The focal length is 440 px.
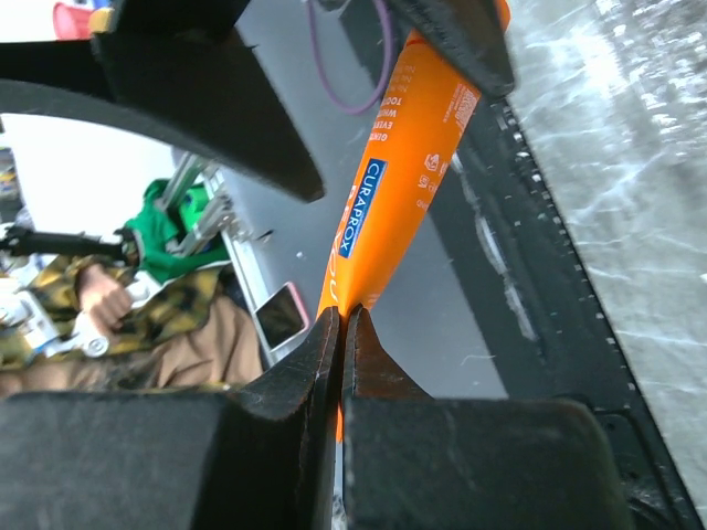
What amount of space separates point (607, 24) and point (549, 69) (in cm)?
4.5

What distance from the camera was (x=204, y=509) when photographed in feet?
0.102

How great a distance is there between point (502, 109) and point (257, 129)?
0.266m

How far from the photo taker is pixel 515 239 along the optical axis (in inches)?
14.97

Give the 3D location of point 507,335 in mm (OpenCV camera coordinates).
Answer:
(136, 68, 404)

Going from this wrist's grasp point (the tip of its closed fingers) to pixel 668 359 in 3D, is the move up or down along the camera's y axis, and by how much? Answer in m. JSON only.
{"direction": "down", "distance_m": 0.052}

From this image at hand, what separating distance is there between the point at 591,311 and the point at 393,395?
12.77 inches

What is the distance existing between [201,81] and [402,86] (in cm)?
7.5

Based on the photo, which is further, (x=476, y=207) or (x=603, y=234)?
(x=476, y=207)

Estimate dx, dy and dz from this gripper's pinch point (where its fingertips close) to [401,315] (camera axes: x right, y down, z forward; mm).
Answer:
(51, 42, 352)

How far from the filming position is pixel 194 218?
0.887 metres

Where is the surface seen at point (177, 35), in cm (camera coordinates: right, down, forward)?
(-6.6, -8.2, 15.5)

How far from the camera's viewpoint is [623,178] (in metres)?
0.311

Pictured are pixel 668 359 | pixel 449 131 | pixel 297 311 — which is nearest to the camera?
pixel 449 131

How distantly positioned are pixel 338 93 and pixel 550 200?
10.90 inches

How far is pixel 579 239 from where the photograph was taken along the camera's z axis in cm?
34.2

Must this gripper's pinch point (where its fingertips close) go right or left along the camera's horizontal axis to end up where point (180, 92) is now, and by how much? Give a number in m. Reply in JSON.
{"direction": "left", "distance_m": 0.058}

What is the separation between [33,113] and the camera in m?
0.135

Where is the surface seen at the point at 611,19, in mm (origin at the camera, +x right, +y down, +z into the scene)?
(172, -168, 296)

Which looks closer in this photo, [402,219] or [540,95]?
[402,219]

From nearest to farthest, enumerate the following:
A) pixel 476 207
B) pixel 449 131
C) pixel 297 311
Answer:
1. pixel 449 131
2. pixel 476 207
3. pixel 297 311

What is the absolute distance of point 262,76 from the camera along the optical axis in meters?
0.176

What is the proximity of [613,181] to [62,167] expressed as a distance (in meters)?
1.449

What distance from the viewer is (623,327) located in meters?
0.332

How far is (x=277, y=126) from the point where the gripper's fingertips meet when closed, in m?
0.082

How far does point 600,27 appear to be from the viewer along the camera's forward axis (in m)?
0.302
